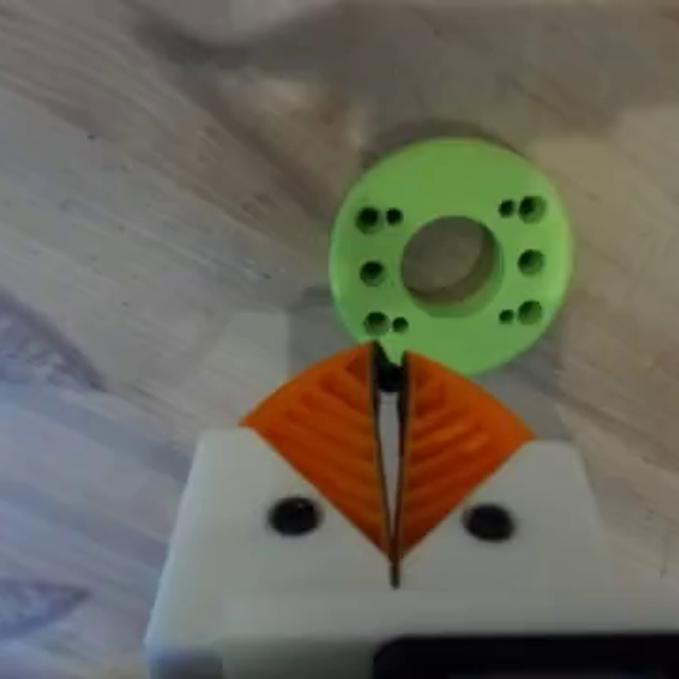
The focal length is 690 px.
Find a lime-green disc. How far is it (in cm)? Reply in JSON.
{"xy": [451, 178], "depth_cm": 23.8}
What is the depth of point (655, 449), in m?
0.31
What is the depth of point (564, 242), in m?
0.25
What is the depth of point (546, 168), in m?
0.26
